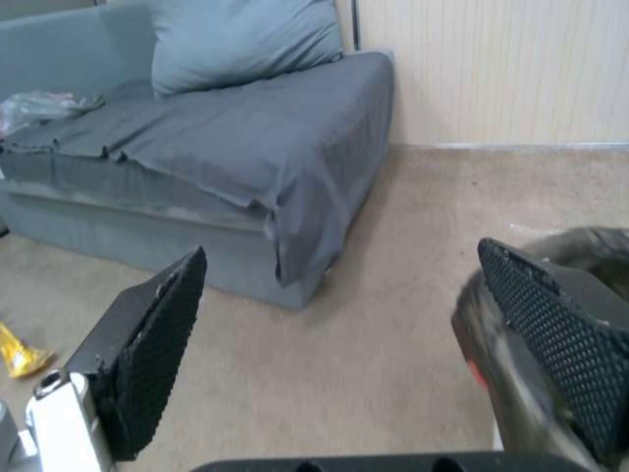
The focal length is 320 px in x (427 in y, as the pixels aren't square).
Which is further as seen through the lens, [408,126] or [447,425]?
[408,126]

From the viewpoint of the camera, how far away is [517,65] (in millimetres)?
1005

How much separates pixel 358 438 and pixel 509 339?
0.317 metres

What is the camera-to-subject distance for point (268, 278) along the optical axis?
713 mm

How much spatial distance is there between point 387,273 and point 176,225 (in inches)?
20.01

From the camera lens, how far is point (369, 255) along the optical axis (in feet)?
2.707

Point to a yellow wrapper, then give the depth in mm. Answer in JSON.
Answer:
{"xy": [19, 353], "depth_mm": 710}

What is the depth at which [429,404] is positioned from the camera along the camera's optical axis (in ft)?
1.729

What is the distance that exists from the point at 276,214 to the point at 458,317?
0.288 metres

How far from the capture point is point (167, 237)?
0.805 metres

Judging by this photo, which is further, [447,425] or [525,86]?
[525,86]

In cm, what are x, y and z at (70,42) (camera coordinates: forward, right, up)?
(128.7, -97.7, 61.0)

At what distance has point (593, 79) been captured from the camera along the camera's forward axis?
0.940 meters

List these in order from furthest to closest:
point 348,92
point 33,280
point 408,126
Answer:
point 408,126 → point 33,280 → point 348,92

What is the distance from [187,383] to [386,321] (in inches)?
15.92

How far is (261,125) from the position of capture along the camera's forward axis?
0.662 meters

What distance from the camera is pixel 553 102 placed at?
1.004 m

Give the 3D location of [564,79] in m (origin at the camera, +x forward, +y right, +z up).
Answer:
(0.968, 0.770, 0.376)
